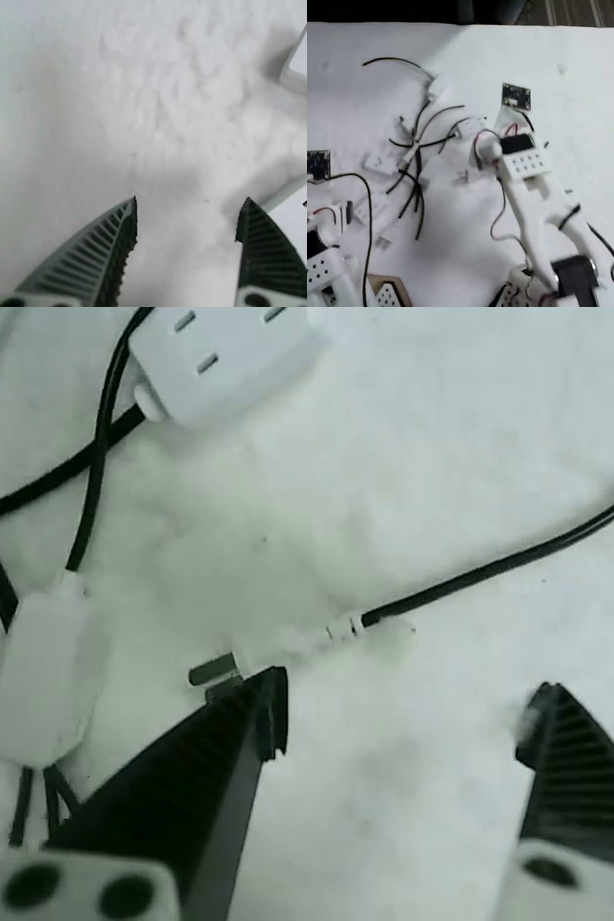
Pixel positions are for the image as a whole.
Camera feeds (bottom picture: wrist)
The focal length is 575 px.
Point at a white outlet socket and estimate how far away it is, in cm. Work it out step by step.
Pixel: (225, 346)
Edge pixels: (141, 367), (302, 367)
Apparent span = 302 - 141 = 161 px
Real span ~ 4.3 cm
Distance = focal length * real span / apparent span = 575 * 4.3 / 161 = 15.4 cm
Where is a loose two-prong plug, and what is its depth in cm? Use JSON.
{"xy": [302, 639], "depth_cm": 17.8}
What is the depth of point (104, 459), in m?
0.17
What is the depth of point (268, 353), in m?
0.15
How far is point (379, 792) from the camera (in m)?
0.18
